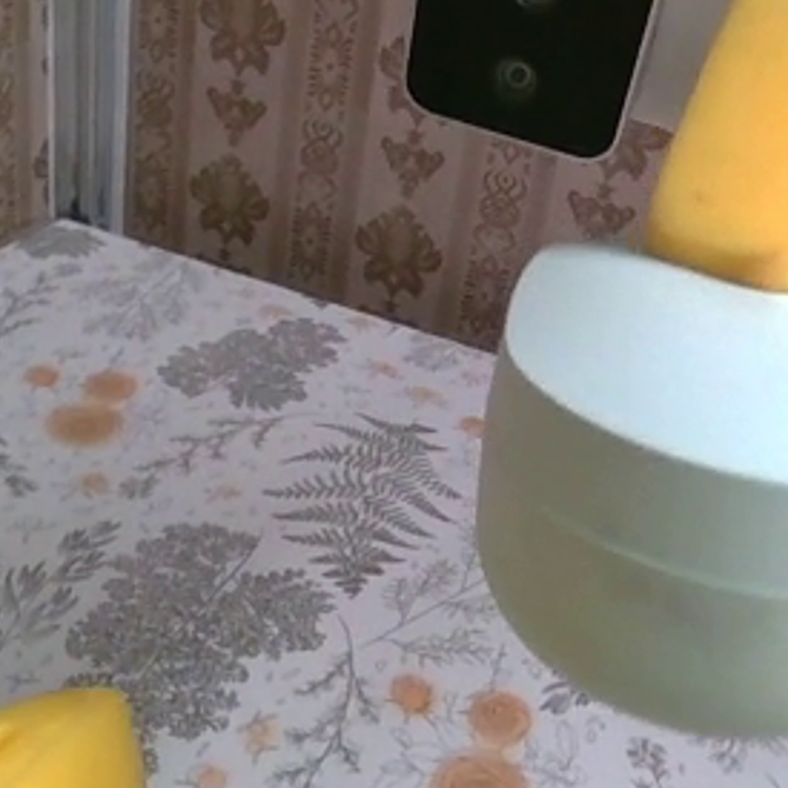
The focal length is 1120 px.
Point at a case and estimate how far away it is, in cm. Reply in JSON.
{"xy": [737, 500], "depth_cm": 8.2}
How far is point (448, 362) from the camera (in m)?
0.745
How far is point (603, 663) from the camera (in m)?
0.091
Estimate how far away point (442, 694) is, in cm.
48.6
